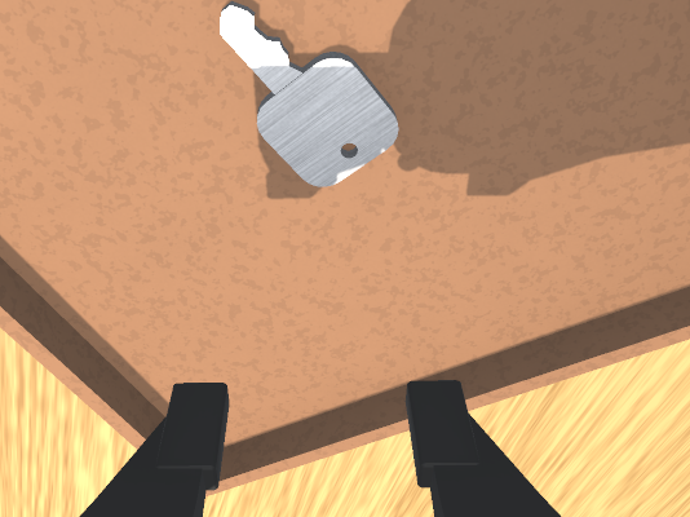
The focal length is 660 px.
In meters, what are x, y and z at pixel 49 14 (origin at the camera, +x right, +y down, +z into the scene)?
(-0.062, -0.051, 0.134)

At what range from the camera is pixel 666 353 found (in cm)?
21.1

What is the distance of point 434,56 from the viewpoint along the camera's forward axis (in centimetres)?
14.4

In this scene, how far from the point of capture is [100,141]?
0.153 meters

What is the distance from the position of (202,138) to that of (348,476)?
146mm

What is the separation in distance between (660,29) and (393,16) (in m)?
0.058

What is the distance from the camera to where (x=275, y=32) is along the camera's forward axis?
0.456ft

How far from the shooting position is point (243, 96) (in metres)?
0.147

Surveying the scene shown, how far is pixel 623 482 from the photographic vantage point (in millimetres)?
255

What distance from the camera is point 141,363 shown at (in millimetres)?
199

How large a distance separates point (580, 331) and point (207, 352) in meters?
0.110

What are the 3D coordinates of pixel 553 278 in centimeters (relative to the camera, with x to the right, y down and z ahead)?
(5.8, 0.5, 18.6)

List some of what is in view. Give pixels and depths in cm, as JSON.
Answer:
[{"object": "key", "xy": [312, 104], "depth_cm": 14.5}, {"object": "tray", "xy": [370, 278], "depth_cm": 18.3}]

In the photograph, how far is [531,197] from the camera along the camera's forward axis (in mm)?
168

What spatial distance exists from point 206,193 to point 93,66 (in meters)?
0.039
